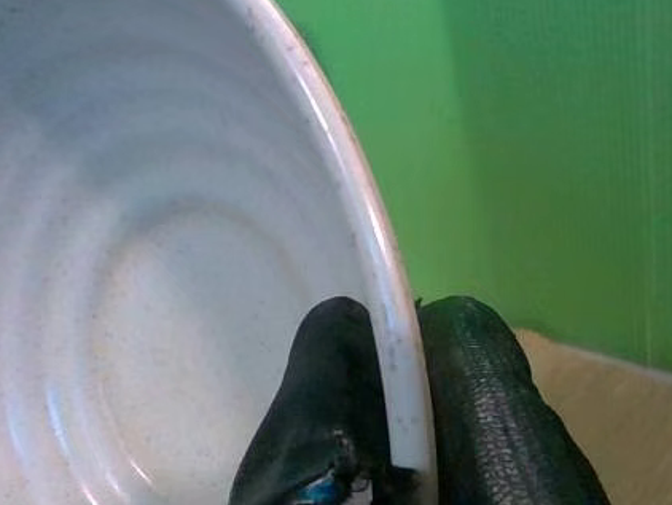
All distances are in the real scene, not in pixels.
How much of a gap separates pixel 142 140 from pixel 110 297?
0.037m

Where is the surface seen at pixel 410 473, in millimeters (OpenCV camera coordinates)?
(8, 23, 66)

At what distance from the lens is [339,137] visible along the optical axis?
0.069 metres

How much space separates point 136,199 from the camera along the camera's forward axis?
5.39 inches

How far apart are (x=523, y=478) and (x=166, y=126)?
9.4 centimetres

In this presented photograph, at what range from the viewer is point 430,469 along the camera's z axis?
66mm

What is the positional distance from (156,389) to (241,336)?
28mm

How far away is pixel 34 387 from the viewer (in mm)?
151

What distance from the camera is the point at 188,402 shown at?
0.137m

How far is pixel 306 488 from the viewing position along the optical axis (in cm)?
6.1

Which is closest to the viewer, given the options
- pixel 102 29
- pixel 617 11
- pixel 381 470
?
pixel 381 470

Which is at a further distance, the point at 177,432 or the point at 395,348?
the point at 177,432

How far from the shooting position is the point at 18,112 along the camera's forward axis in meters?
0.137

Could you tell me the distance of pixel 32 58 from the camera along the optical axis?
0.129 metres

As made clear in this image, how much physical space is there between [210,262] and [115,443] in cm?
5.2

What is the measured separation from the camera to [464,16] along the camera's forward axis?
0.888ft

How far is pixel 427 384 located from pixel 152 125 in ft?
0.276

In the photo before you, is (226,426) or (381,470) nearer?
(381,470)

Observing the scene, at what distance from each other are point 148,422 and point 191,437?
12mm

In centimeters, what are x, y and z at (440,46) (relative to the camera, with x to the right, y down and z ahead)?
(4.7, -9.1, 28.7)

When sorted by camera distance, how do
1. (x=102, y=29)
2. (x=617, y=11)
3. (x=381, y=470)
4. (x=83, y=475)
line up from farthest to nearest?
(x=617, y=11) > (x=83, y=475) > (x=102, y=29) > (x=381, y=470)

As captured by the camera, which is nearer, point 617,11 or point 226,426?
point 226,426

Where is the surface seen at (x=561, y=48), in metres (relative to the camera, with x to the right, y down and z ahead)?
(0.087, -0.079, 0.249)
